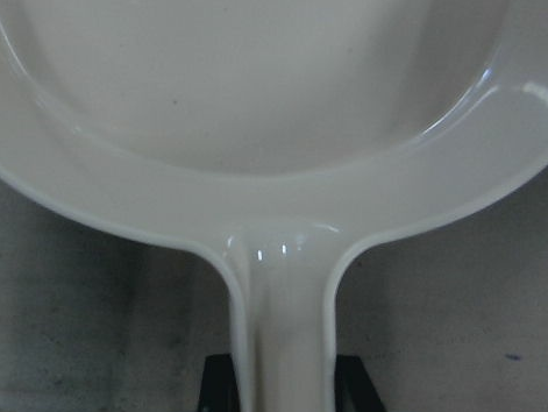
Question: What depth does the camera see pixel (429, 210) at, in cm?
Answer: 16.7 cm

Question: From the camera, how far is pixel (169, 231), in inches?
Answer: 6.2 in

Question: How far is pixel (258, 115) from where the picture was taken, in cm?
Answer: 20.6 cm

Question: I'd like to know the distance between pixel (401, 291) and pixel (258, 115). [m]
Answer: 0.092 m

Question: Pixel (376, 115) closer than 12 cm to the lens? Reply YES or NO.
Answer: NO

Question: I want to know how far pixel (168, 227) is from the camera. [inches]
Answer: 6.3 in

